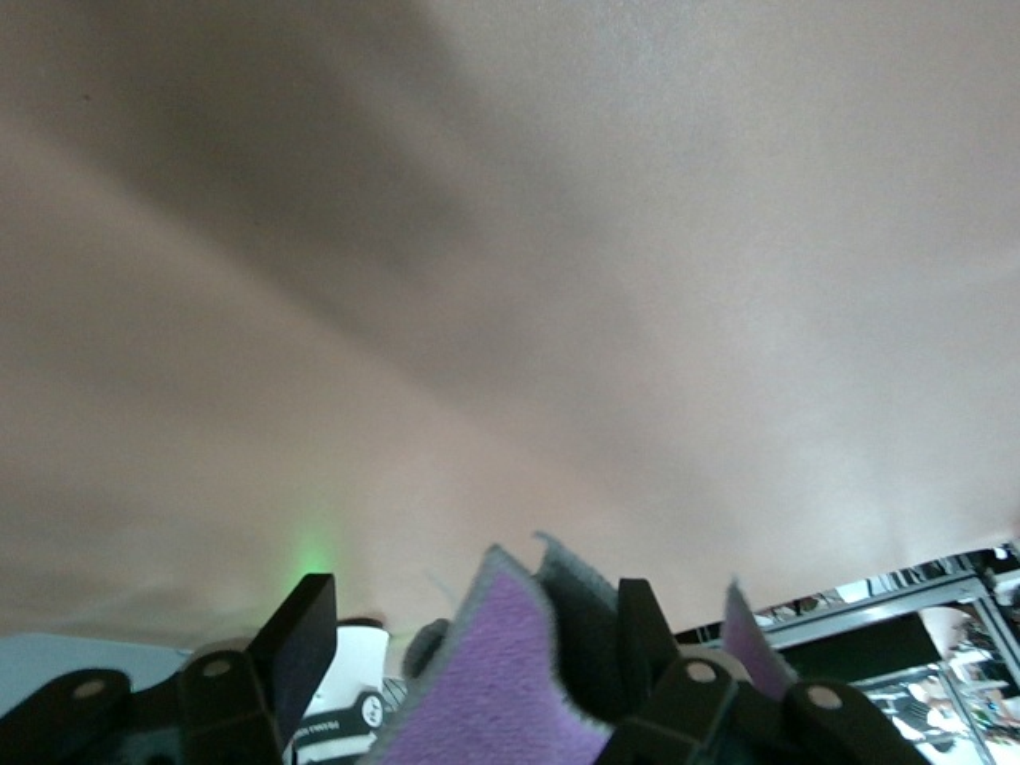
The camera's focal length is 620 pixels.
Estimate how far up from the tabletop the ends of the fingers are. 8.3 inches
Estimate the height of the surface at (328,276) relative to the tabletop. 0.0 inches
